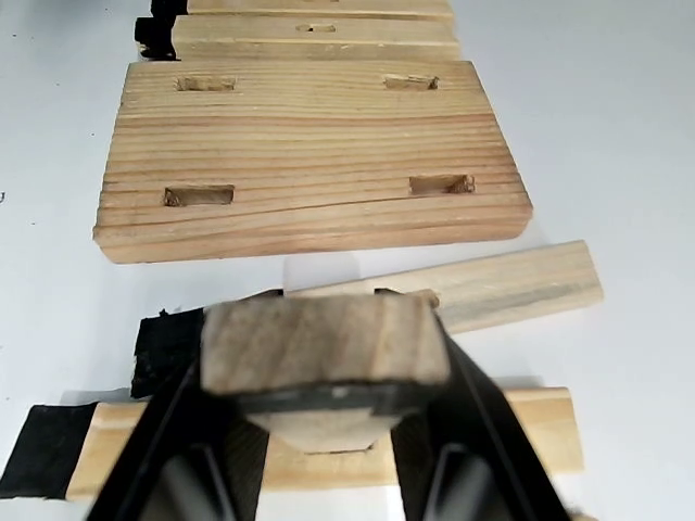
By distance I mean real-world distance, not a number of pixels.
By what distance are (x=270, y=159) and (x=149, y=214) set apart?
68mm

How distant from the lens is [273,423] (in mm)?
69

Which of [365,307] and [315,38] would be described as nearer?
[365,307]

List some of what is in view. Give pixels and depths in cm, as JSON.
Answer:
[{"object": "short crossbar", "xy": [325, 346], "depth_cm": 5.8}]

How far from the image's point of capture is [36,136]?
0.206 meters

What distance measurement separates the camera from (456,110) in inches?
7.97

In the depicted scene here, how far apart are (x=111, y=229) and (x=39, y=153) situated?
10.0 cm

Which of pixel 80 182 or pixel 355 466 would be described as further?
pixel 80 182

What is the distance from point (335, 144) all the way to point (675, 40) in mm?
343

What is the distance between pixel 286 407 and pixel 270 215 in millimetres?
123

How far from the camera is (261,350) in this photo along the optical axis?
5.8cm

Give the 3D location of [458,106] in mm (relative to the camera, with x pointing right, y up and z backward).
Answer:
(73, 106, -204)

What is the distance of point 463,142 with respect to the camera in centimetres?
19.3

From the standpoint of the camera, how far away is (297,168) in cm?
18.0

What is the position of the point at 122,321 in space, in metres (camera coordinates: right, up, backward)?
(-0.108, -0.021, -0.163)

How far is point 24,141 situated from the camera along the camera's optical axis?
0.670 ft

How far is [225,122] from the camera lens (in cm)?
19.0

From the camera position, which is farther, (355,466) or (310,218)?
(310,218)
